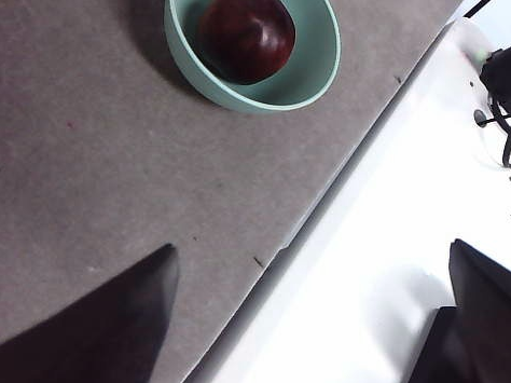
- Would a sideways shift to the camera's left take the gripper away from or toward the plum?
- Toward.
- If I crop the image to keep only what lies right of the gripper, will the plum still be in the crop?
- No.
